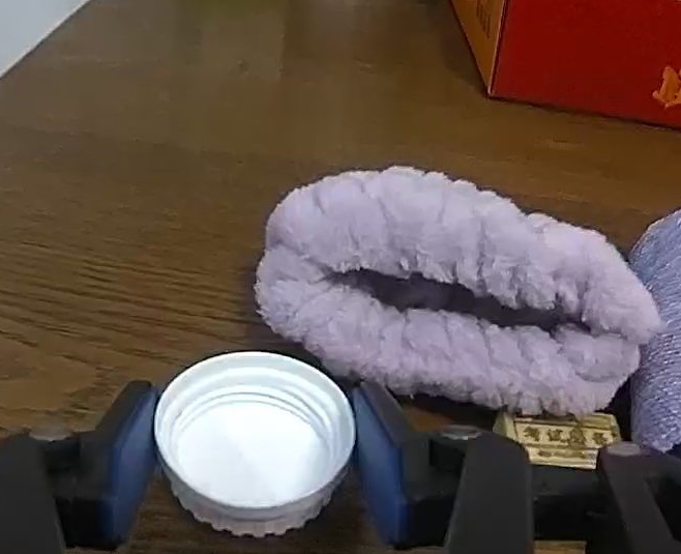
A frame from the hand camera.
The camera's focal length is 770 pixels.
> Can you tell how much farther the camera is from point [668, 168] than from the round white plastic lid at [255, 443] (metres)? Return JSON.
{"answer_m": 0.20}
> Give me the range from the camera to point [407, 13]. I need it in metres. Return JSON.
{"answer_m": 0.47}
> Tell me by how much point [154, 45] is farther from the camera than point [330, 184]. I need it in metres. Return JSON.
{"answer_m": 0.20}
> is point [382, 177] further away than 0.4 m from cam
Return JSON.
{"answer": false}
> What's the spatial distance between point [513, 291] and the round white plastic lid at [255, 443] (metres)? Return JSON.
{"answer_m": 0.07}
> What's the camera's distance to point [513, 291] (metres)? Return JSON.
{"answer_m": 0.18}
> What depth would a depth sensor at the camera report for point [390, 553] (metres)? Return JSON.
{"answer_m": 0.16}
